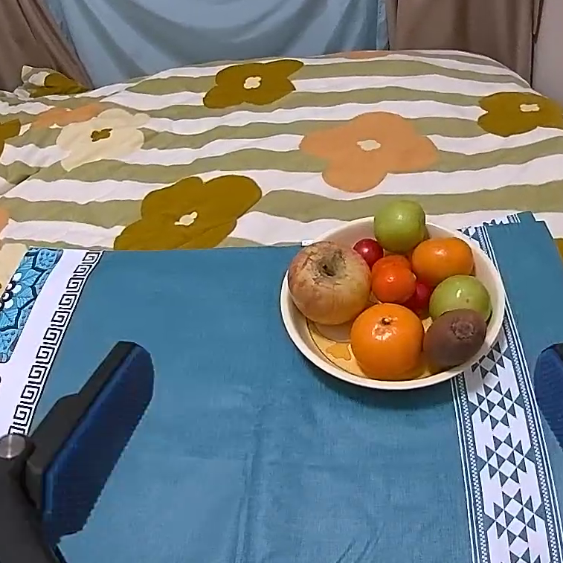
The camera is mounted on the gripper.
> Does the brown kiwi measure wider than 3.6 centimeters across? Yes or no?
Yes.
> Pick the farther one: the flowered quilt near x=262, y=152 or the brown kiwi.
The flowered quilt.
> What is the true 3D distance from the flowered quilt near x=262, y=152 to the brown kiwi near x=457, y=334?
74.8 centimeters.
